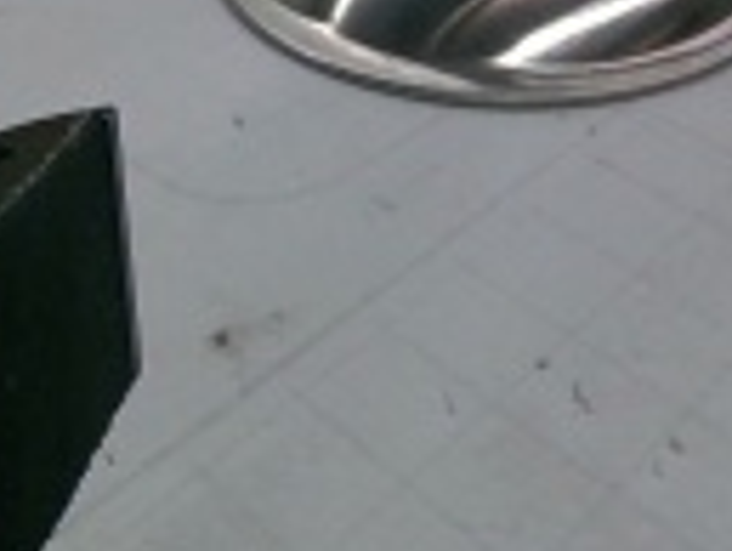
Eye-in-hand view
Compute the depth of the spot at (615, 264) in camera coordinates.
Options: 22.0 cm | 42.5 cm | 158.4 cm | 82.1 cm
22.0 cm
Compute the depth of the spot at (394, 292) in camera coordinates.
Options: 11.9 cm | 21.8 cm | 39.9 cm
21.8 cm
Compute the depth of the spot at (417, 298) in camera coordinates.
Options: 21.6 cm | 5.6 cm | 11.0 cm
21.6 cm
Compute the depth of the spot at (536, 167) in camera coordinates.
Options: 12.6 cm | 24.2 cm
24.2 cm
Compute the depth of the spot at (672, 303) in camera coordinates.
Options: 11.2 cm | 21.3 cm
21.3 cm
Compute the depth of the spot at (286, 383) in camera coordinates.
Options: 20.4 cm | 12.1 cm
20.4 cm
